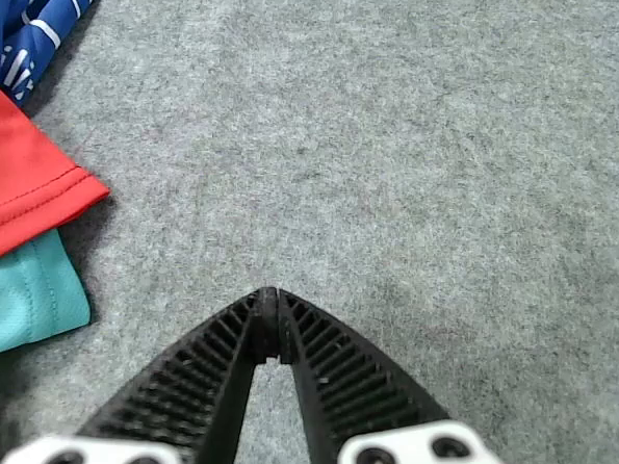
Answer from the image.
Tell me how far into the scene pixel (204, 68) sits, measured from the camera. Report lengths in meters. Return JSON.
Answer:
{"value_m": 0.224}
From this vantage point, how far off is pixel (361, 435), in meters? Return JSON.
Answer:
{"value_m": 0.082}
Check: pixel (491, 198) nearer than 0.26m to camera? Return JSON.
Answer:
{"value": true}
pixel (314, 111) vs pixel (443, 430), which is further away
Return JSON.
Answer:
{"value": "pixel (314, 111)"}
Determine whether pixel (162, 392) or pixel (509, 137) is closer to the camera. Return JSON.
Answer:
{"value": "pixel (162, 392)"}
